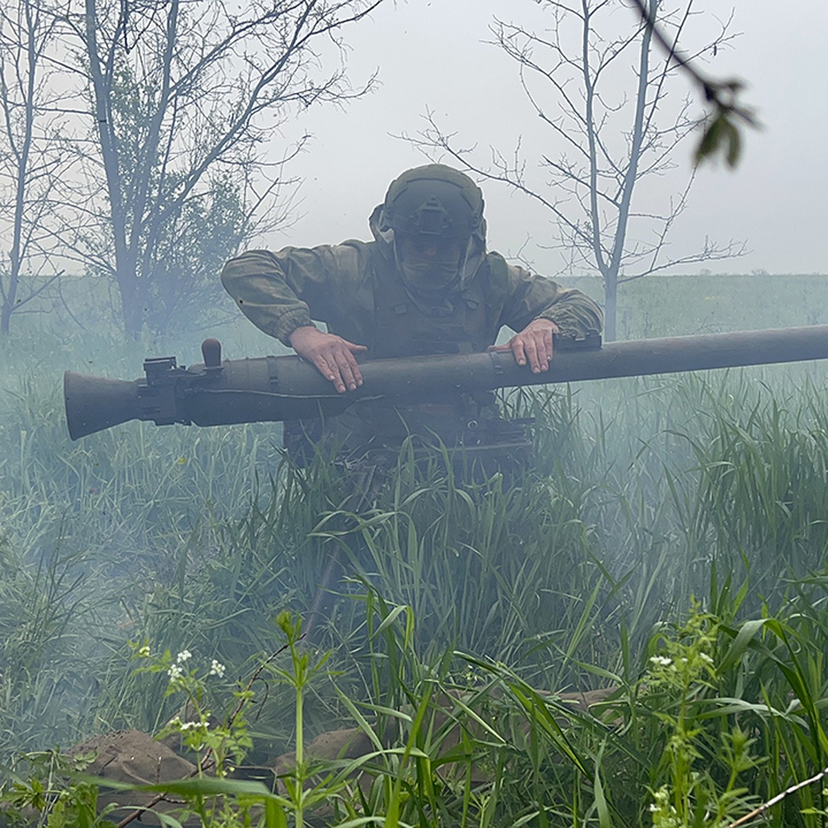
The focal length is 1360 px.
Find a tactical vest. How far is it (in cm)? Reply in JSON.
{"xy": [419, 340], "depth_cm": 335.2}
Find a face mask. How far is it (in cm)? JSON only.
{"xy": [430, 265], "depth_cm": 351.1}
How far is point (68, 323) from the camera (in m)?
3.578
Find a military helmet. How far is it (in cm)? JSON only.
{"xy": [435, 203], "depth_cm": 329.3}
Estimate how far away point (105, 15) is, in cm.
314.4
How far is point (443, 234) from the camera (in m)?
3.394
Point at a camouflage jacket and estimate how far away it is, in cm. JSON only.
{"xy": [388, 303], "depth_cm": 346.2}
